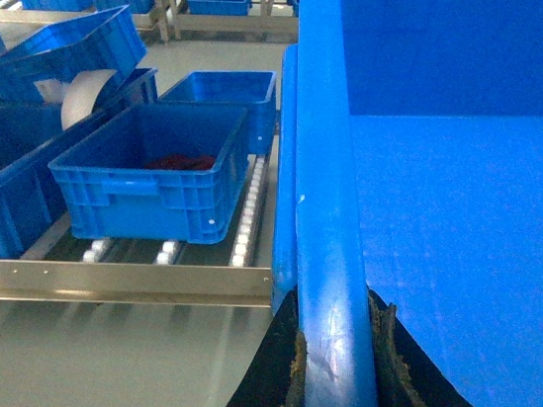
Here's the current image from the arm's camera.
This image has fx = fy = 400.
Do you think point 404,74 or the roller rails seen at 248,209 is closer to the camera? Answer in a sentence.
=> Point 404,74 sits closer.
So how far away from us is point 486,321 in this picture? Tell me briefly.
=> Around 227 mm.
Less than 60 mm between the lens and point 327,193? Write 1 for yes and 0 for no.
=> 0
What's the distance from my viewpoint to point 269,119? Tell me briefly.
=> About 1113 mm.
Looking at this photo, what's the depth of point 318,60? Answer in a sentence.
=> It's 131 mm away.
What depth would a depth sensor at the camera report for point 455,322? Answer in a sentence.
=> It's roughly 228 mm from the lens.
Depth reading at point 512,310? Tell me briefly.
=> Maybe 230 mm.
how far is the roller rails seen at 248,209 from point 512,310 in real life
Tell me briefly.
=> About 815 mm apart.
